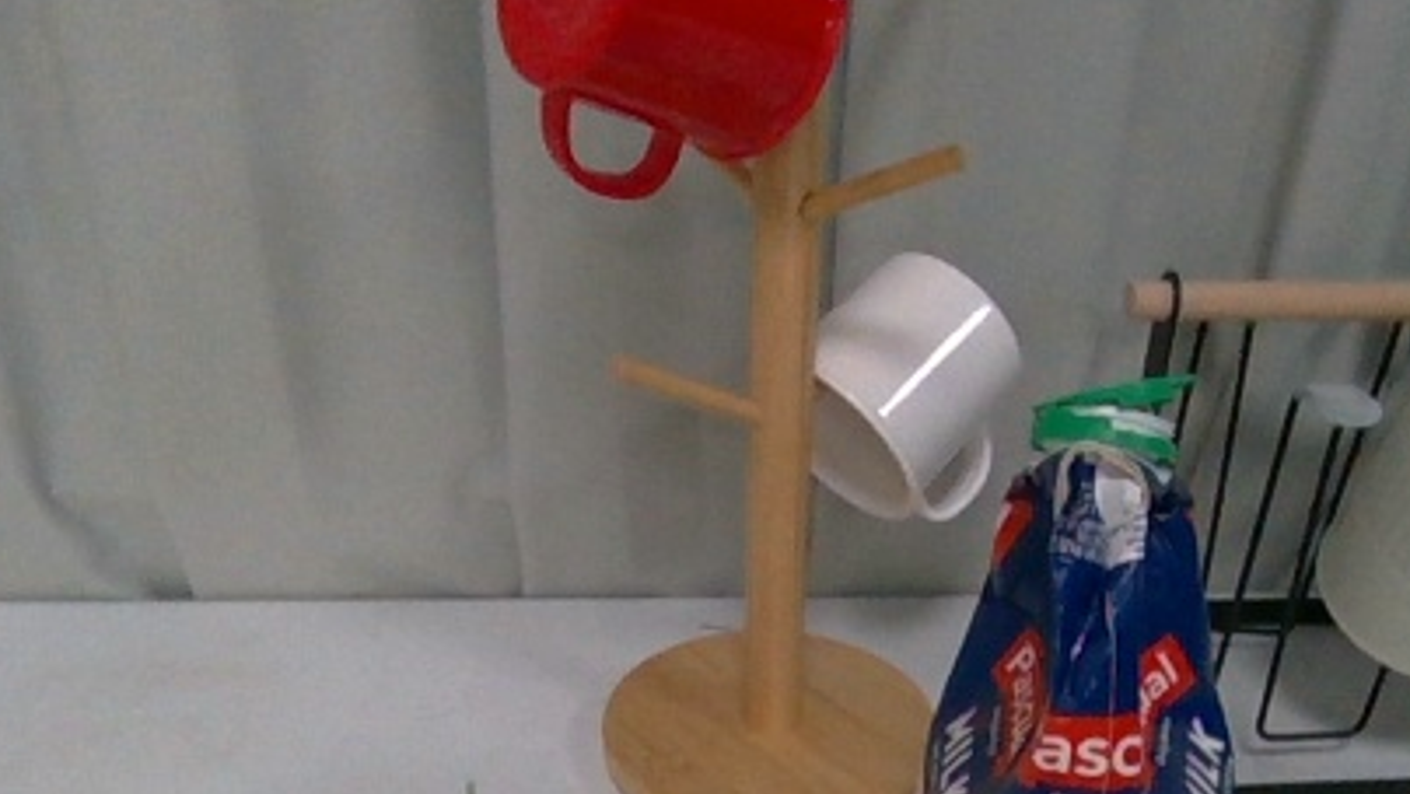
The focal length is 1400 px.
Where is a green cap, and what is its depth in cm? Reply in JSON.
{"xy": [1110, 417], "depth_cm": 29.3}
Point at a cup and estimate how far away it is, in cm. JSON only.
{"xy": [918, 351], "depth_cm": 47.2}
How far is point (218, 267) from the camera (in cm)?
51.0
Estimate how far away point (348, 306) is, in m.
0.529
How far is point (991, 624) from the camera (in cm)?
30.8
